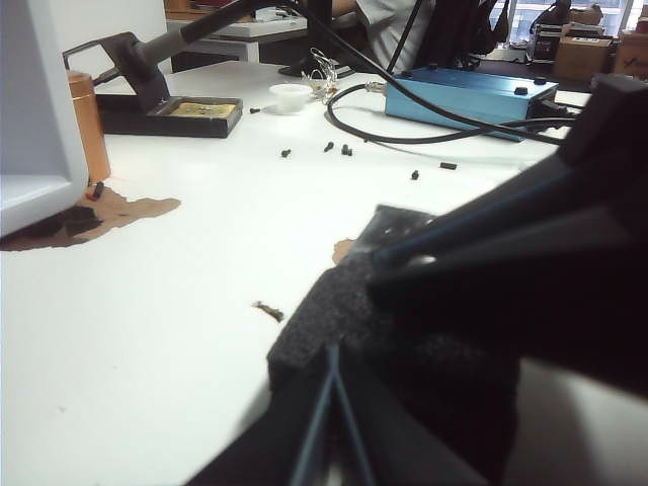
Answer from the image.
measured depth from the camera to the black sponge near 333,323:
127 millimeters
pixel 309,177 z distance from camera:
314 millimeters
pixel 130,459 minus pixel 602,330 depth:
49 millimeters
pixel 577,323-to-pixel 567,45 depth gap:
3283 millimeters
